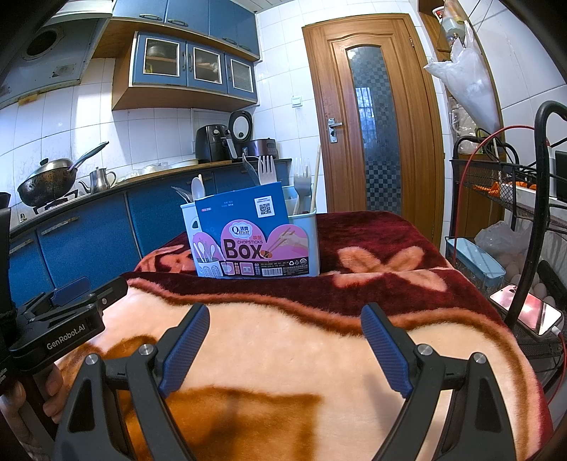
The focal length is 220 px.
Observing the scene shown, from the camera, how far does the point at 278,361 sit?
6.00 inches

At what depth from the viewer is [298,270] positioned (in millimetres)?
279

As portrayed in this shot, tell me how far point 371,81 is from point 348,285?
1510 millimetres

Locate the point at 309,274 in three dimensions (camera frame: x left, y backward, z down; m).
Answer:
(-0.033, -0.283, 0.037)

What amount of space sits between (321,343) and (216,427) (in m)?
0.106

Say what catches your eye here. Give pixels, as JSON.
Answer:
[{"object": "chopstick", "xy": [314, 181]}]

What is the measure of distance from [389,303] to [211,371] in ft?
0.581

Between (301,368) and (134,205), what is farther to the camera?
(134,205)

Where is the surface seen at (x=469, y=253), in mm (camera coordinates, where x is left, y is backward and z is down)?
(-415, -357, 17)

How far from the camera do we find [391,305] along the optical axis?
0.635 ft

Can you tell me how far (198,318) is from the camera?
97 millimetres

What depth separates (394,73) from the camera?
963mm

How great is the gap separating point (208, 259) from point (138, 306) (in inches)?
4.85

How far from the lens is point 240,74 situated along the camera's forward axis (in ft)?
4.159

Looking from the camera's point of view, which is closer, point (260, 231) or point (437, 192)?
point (260, 231)

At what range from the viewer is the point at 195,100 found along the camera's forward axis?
1153 millimetres

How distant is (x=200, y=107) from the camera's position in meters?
1.329

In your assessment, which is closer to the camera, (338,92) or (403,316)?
(403,316)
